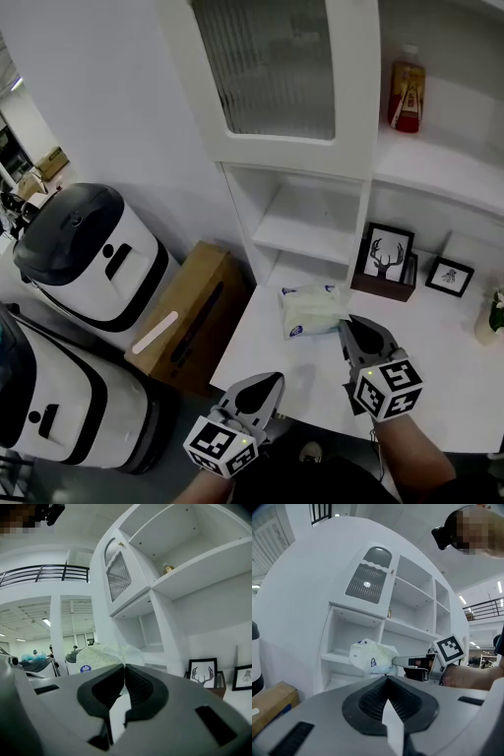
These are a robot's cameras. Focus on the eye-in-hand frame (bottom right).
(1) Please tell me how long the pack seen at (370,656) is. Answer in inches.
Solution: 5.0 inches
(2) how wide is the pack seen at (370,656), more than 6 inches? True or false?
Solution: False
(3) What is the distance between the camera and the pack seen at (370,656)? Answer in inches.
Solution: 8.0 inches
